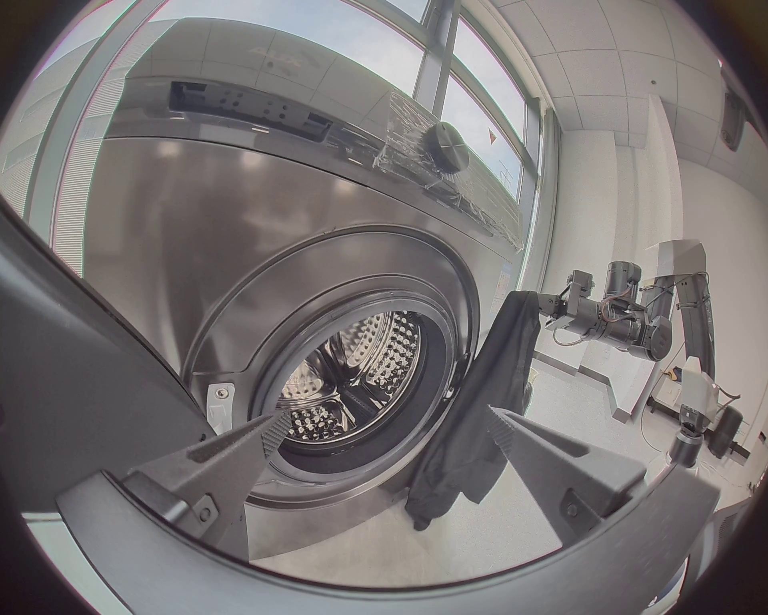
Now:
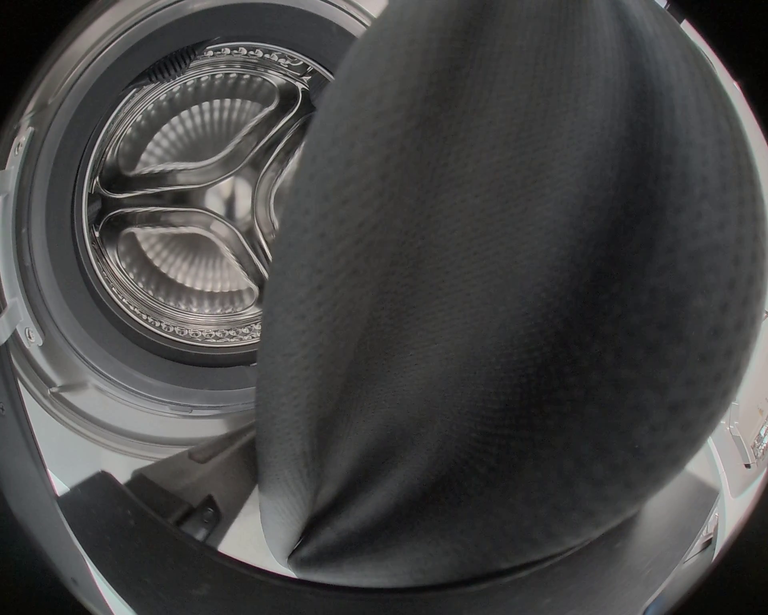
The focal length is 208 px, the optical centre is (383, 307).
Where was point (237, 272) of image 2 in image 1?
[311, 373]
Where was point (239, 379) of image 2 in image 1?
[343, 464]
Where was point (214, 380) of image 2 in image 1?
[332, 466]
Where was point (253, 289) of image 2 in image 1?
[320, 383]
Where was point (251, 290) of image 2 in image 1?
[319, 384]
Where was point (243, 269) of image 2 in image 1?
[316, 372]
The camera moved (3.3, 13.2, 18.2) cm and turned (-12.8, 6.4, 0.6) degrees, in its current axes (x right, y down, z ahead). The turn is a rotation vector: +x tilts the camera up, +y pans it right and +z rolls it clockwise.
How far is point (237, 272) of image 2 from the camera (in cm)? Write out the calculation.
In image 1: (311, 373)
Lens distortion: too large to triangulate
Estimated depth ≈ 35.7 cm
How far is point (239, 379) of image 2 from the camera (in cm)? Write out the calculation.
In image 1: (343, 464)
Lens distortion: too large to triangulate
Estimated depth ≈ 16.6 cm
